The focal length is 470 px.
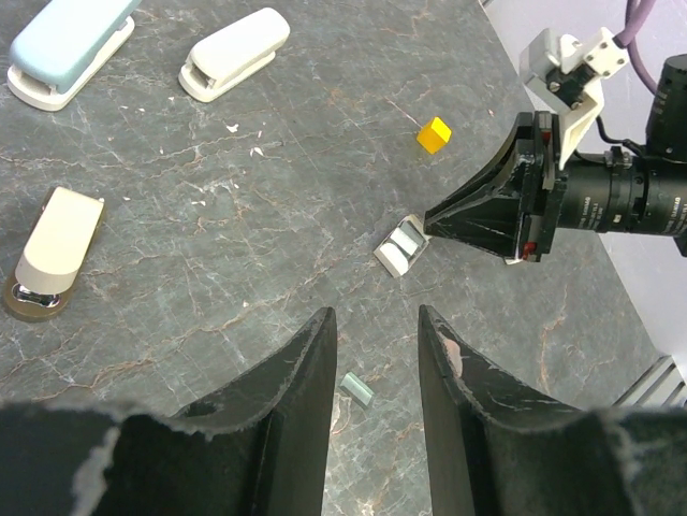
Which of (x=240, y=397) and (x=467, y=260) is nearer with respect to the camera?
(x=240, y=397)

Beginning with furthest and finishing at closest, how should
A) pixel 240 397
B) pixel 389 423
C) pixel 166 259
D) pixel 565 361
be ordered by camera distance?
pixel 565 361 > pixel 389 423 > pixel 166 259 > pixel 240 397

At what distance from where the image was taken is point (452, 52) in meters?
0.662

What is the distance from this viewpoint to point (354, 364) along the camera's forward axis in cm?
33.8

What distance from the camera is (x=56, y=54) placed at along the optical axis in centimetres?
26.2

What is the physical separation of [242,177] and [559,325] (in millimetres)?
404

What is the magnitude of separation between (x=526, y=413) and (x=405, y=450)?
0.952 feet

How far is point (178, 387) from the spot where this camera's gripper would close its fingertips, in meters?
0.162

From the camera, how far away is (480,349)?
0.427 meters

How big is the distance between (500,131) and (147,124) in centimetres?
49.5

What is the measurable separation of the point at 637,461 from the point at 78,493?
38 millimetres

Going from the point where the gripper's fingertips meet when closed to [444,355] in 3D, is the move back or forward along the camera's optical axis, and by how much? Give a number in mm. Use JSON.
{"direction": "back", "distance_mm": 49}

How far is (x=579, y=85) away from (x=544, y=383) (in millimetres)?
319

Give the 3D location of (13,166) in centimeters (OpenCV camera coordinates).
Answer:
(-17.7, -4.9, 26.3)

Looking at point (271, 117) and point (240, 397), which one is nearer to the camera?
point (240, 397)

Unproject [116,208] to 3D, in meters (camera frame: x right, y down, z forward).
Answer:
(-0.134, -0.030, 0.286)

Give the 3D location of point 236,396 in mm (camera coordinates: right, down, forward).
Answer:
(-18, 24, 82)

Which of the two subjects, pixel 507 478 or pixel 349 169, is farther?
pixel 349 169

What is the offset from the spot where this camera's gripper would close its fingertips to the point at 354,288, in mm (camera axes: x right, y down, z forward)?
(-1, 5, 219)

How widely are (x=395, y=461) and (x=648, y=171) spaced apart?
267 mm

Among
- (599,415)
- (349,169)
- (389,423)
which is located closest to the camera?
(599,415)

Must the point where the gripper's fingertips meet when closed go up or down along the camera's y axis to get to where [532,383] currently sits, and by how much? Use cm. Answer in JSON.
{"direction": "down", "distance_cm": 10.8}

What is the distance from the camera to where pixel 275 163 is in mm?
374

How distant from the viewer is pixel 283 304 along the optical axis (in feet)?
1.065

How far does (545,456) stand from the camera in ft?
0.137

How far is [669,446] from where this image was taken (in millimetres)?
31

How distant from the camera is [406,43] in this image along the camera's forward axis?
588 mm
